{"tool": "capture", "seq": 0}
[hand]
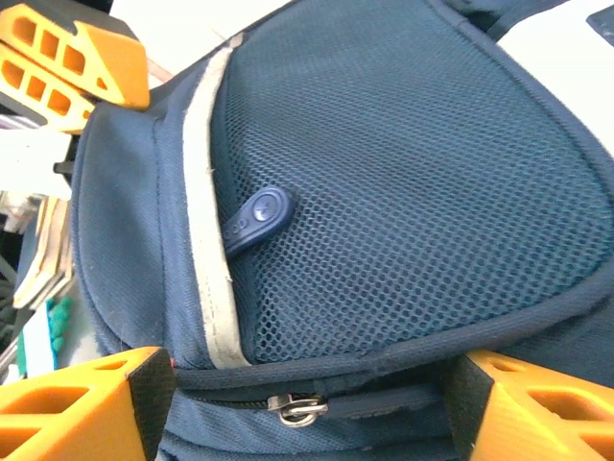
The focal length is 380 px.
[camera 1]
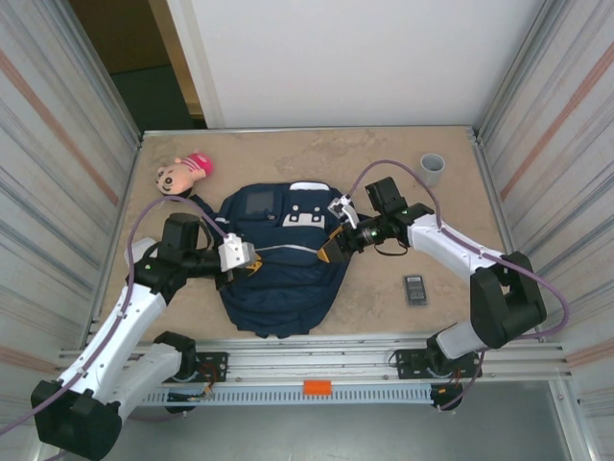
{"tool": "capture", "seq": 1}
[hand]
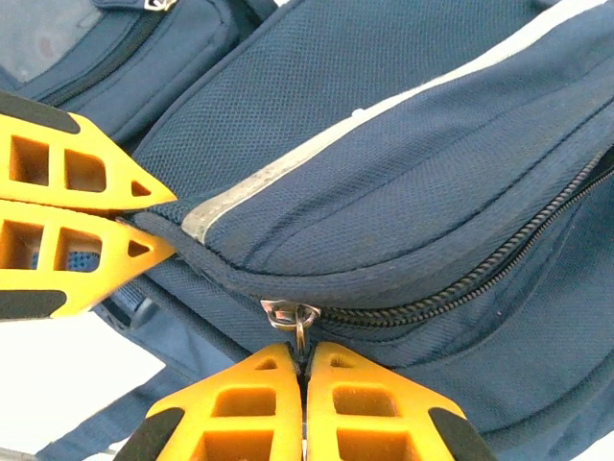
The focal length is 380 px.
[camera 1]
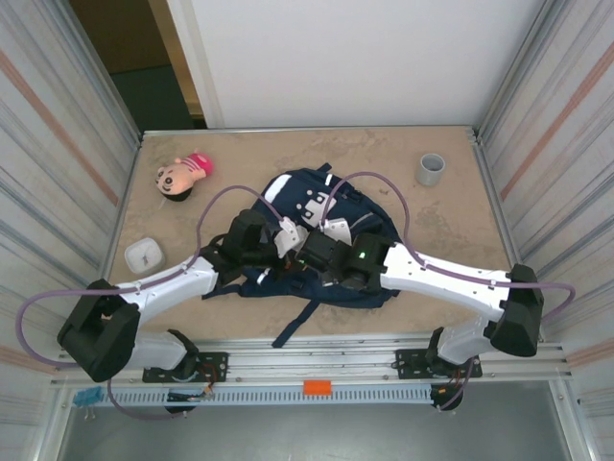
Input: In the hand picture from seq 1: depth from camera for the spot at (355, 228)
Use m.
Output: 0.085 meters
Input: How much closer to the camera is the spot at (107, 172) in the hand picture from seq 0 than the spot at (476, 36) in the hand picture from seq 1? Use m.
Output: 0.032 meters
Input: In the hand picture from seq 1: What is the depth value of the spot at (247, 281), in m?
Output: 0.082 meters
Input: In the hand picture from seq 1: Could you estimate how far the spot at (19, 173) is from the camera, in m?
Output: 0.091 meters
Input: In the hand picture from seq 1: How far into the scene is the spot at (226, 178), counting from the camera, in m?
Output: 0.156 meters
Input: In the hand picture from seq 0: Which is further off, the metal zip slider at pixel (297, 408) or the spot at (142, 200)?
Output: The spot at (142, 200)
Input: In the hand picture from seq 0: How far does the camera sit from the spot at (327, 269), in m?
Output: 0.097 meters
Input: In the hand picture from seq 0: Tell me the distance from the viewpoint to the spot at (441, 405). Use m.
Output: 0.096 meters
